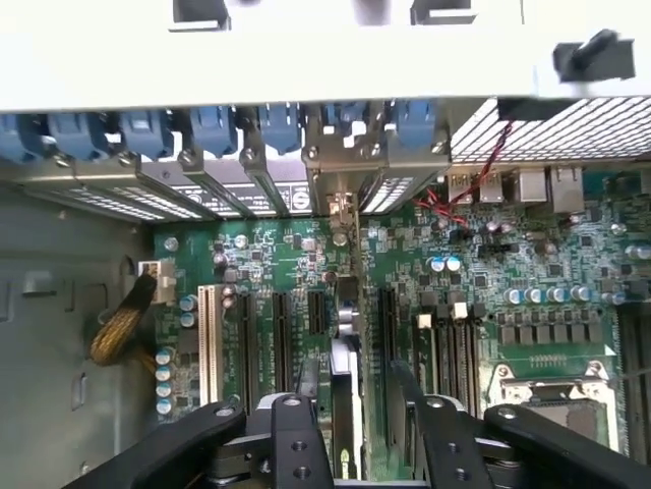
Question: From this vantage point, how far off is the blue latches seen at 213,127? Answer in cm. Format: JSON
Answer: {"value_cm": 11.7}

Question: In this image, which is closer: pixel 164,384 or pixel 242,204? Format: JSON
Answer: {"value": "pixel 242,204"}

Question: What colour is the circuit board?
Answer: The circuit board is green.

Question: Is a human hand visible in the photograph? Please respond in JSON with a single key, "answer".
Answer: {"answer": "no"}

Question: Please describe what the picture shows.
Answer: The picture shows a black robotic gripper reaching into an open metal computer chassis that contains a circuit board with expansion slots and a row of latches along the rear panel.

